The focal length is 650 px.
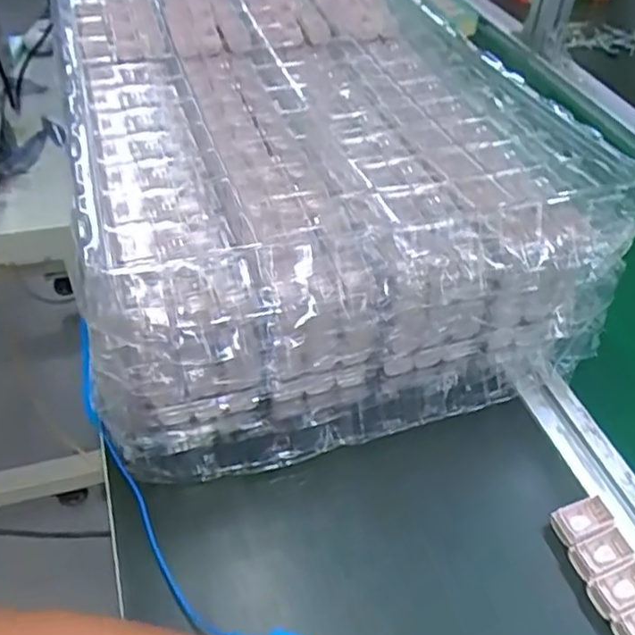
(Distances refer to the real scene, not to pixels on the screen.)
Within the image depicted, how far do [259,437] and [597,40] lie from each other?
0.870 meters

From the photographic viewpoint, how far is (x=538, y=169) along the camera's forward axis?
471mm

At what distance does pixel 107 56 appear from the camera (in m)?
0.544

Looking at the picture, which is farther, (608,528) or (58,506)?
(58,506)

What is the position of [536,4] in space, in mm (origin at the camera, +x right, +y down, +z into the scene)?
(308, -441, 904)

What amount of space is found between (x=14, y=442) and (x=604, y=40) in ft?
4.970

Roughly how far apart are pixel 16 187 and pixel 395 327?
0.586 meters

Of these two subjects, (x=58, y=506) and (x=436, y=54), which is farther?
(x=58, y=506)

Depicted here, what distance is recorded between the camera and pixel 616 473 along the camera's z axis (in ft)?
1.459

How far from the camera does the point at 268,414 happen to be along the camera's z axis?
1.417 feet

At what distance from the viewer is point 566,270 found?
419 mm

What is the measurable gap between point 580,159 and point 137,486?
379 mm

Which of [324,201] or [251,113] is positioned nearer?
[324,201]

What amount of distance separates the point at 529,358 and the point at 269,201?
220 millimetres

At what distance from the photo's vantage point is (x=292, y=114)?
0.509 m

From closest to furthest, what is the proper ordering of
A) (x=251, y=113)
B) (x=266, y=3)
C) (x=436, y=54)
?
(x=251, y=113)
(x=436, y=54)
(x=266, y=3)

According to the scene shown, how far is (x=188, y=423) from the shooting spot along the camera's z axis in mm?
419

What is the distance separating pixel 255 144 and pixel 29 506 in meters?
0.888

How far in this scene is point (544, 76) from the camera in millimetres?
941

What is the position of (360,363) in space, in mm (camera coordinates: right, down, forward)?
(28, 30, 431)

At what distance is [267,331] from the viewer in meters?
0.367

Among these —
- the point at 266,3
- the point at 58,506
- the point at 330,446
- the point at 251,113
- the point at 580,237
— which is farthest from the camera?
the point at 58,506

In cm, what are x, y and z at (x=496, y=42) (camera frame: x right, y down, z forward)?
(27.5, -42.3, 99.0)
